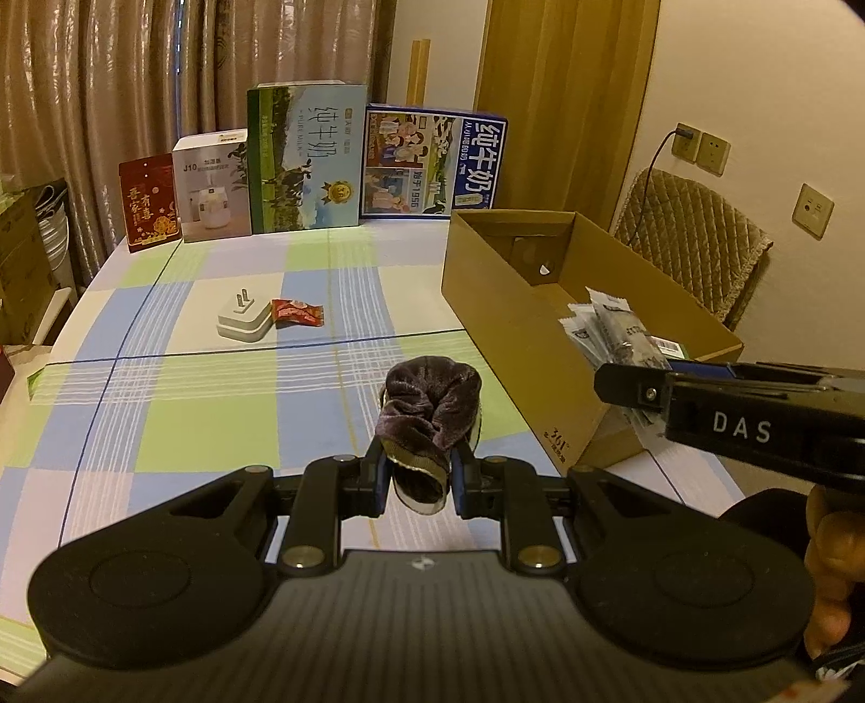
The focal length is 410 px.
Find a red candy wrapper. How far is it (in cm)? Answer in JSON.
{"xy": [286, 311], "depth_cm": 48.1}
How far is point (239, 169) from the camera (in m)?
0.592
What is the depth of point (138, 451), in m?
0.312
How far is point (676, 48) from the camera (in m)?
0.675
